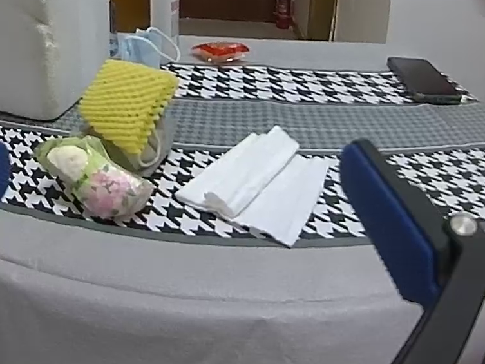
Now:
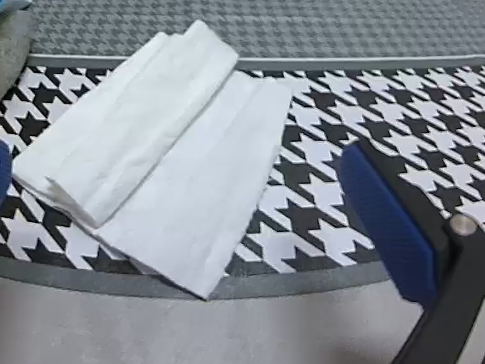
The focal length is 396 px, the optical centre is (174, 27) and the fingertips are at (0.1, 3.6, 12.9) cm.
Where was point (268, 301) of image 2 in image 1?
[322, 249]
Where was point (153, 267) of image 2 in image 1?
[265, 231]
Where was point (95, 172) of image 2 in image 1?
[232, 191]
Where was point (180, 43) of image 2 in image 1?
[266, 138]
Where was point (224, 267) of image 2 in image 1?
[298, 234]
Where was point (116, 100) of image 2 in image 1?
[235, 161]
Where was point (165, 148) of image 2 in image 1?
[264, 185]
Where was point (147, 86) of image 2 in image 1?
[251, 156]
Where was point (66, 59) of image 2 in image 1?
[195, 146]
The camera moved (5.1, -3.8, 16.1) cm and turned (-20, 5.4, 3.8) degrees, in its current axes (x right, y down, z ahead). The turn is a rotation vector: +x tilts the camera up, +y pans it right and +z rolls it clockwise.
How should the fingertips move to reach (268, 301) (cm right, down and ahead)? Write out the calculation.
Match in image 1: (322, 249)
Lens distortion: large, but it has little effect on this depth
Without the rotation = (322, 249) rotated by (20, -5.4, -3.8) degrees = (275, 81)
Parallax in y = 81 - 301 = -220 px
Pixels from centre = 81 - 27 = 54 px
Depth = (focal length * move down - pixels from centre * move ahead) / parallax = (396 * (-3.8) - 54 * 16.1) / (-220) = (-1504.8 - 869.4) / (-220) = -2374.2 / (-220) = 10.8 cm
Right of the camera ≈ 3.2 cm
Down from the camera ≈ 9.3 cm
From the fingertips = (right, down, depth) - fingertips = (3.2, 9.3, 10.8) - (0.1, 3.6, 12.9) = (3.1, 5.7, -2.1) cm
Between the fingers? no
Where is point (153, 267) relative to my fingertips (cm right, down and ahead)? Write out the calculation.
Match in image 1: (265, 231)
Lens distortion: large, but it has little effect on this depth
Without the rotation = (265, 231) rotated by (20, -5.4, -3.8) degrees = (226, 71)
Parallax in y = 71 - 267 = -196 px
Pixels from centre = 71 - 27 = 44 px
Depth = (focal length * move down - pixels from centre * move ahead) / parallax = (396 * (-3.8) - 44 * 16.1) / (-196) = (-1504.8 - 708.4) / (-196) = -2213.2 / (-196) = 11.3 cm
Right of the camera ≈ -0.7 cm
Down from the camera ≈ 7.9 cm
From the fingertips = (right, down, depth) - fingertips = (-0.7, 7.9, 11.3) - (0.1, 3.6, 12.9) = (-0.8, 4.3, -1.6) cm
Between the fingers? no
